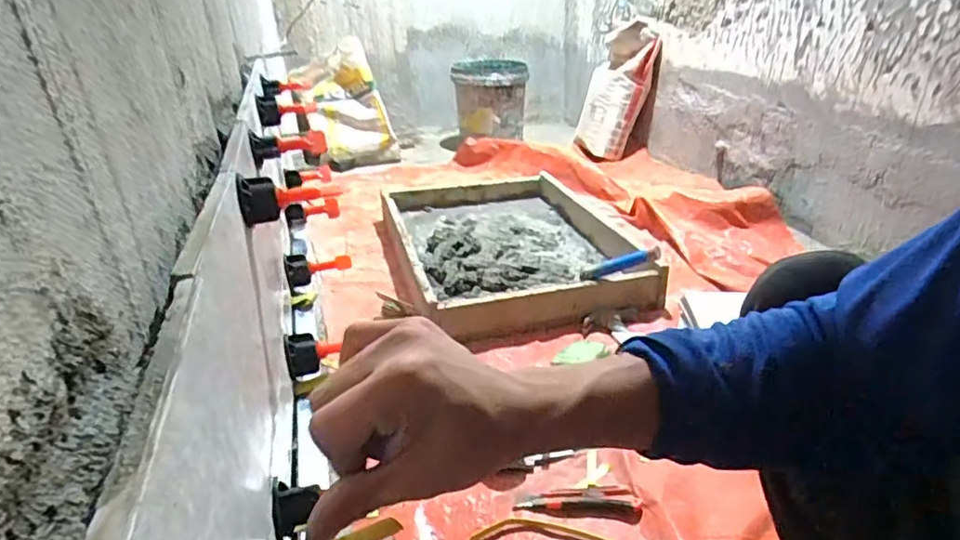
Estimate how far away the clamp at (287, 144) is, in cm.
48.8
